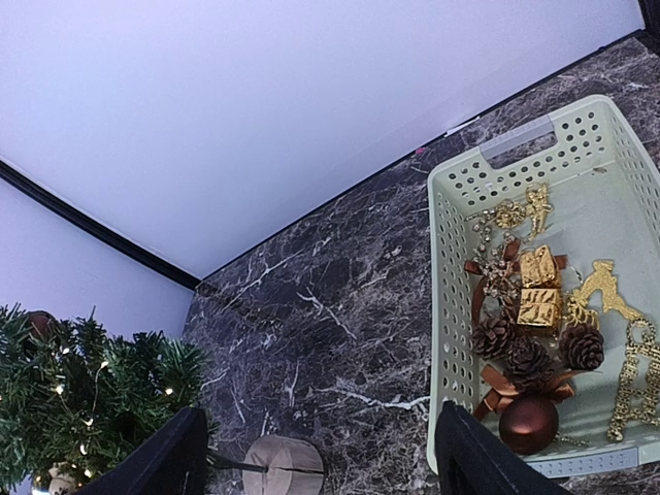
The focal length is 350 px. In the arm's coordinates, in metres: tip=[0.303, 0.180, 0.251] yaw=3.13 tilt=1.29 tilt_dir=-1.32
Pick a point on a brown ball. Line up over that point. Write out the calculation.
Brown ball: pixel (528, 423)
Going straight down, the gripper lands at: (522, 456)
Error right in the image ≈ 0.020 m
Error up in the image ≈ 0.020 m
Image right, in the arm's axes = (cos(yaw), sin(yaw)) = (cos(3.13), sin(3.13)) = (-1.000, 0.012)
Image up, in the arm's axes = (-sin(yaw), cos(yaw)) = (-0.012, -1.000)
Move = error right · image right + error up · image up = 0.020 · (-1.000, 0.012) + 0.020 · (-0.012, -1.000) = (-0.020, -0.020) m
Target = tip + move = (0.303, 0.180) + (-0.020, -0.020) = (0.283, 0.160) m
Length of the move = √((-0.020)² + (-0.020)²) = 0.028 m
Lined up before the move (within 0.02 m)? 0.028 ≥ 0.02, so no
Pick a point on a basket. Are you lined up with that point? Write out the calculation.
Basket: pixel (447, 310)
Going straight down, the gripper lands at: (522, 456)
Error right in the image ≈ -0.018 m
Error up in the image ≈ 0.129 m
Image right, in the arm's axes = (cos(yaw), sin(yaw)) = (cos(3.13), sin(3.13)) = (-1.000, 0.012)
Image up, in the arm's axes = (-sin(yaw), cos(yaw)) = (-0.012, -1.000)
Move = error right · image right + error up · image up = -0.018 · (-1.000, 0.012) + 0.129 · (-0.012, -1.000) = (0.016, -0.129) m
Target = tip + move = (0.303, 0.180) + (0.016, -0.129) = (0.319, 0.051) m
Length of the move = √(0.016² + (-0.129)²) = 0.130 m
Lined up (within 0.02 m)? 0.130 ≥ 0.02, so no
